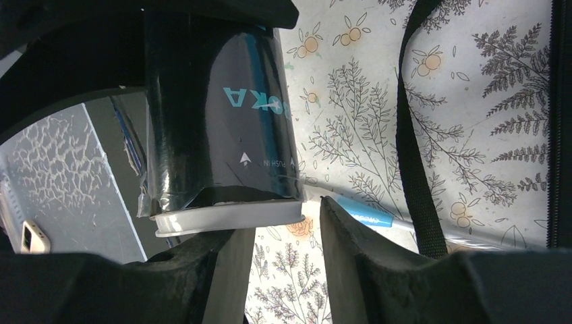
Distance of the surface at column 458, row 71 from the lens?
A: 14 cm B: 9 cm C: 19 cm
C
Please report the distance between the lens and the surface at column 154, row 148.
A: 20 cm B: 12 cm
B
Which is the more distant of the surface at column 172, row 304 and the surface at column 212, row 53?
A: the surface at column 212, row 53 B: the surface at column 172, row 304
A
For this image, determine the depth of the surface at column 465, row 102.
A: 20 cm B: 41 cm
A
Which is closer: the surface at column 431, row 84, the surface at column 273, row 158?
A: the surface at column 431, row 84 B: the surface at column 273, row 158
B
